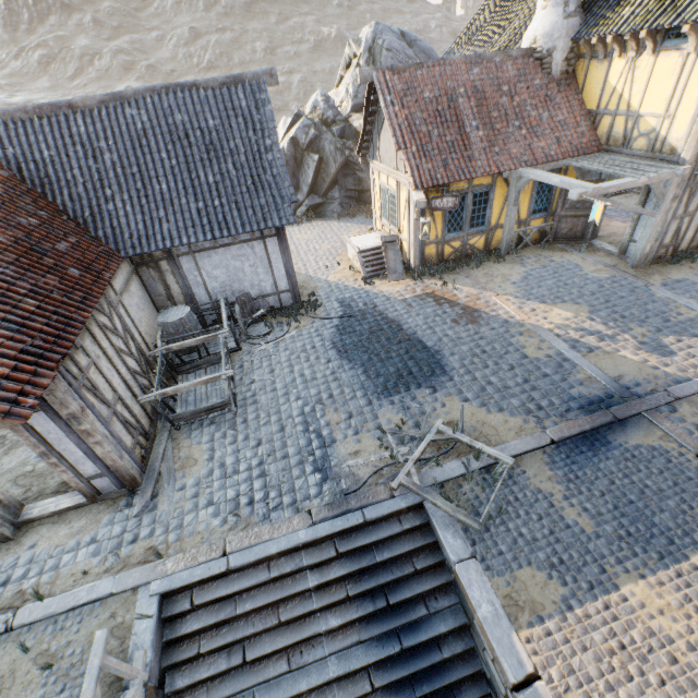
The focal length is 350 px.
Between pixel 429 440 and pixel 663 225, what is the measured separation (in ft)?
32.9

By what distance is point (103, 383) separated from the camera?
639 cm

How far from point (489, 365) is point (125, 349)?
826 centimetres

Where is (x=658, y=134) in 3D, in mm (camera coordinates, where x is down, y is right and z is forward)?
(-5934, 8562, 9664)

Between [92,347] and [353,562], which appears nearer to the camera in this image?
[353,562]

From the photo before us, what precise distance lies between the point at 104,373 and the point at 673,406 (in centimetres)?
1096

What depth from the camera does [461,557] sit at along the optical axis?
206 inches

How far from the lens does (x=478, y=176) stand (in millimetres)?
10578

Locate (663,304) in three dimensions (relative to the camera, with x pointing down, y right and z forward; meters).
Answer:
(-1.19, 8.51, 9.44)

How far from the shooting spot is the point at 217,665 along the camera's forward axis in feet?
16.8

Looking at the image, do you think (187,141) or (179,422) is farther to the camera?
(187,141)

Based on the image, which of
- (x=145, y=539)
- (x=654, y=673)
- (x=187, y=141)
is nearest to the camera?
(x=654, y=673)

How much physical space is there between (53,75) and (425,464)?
247 feet

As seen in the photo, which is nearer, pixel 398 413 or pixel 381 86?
pixel 398 413

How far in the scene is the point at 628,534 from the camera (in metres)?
5.24

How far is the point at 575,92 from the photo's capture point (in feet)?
37.5

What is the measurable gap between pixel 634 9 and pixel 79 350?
15.6 metres

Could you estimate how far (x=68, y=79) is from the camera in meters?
50.2

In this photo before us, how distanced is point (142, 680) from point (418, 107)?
13.8 meters

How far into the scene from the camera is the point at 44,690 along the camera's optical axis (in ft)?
14.9

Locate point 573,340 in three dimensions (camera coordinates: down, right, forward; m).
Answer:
(-0.20, 5.59, 8.71)

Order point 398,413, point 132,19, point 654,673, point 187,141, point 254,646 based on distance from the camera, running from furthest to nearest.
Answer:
point 132,19
point 187,141
point 398,413
point 254,646
point 654,673

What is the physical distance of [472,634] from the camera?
537 cm
